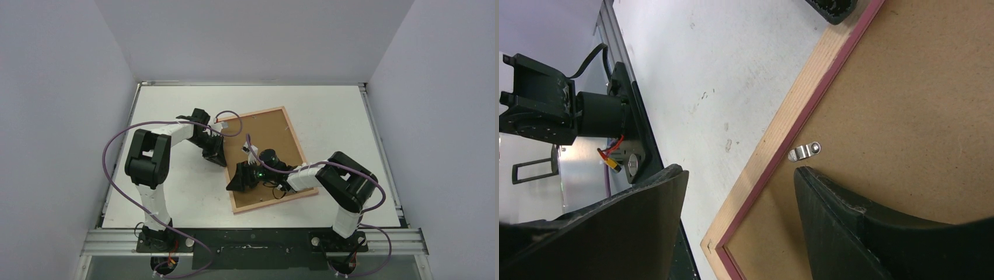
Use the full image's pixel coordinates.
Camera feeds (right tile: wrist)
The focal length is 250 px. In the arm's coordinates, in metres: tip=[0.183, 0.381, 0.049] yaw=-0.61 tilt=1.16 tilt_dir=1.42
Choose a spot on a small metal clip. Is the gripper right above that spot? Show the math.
Small metal clip: pixel (804, 151)
Where the gripper would land: (769, 169)
Error right in the picture ≈ 0.025 m
Error up in the picture ≈ 0.011 m
Picture right, in the arm's axes = (cos(yaw), sin(yaw)) = (cos(-0.61), sin(-0.61)) = (0.820, -0.573)
Picture up, in the arm's axes = (-sin(yaw), cos(yaw)) = (0.573, 0.820)
Move = error right × picture right + error up × picture up = 0.025 × (0.820, -0.573) + 0.011 × (0.573, 0.820) = (0.027, -0.005) m
New position = tip + move = (0.183, 0.381) + (0.027, -0.005) = (0.210, 0.376) m
Distance to move = √(0.027² + (-0.005)²) = 0.027 m
Lined up (within 0.02 m)? 0.027 ≥ 0.02, so no
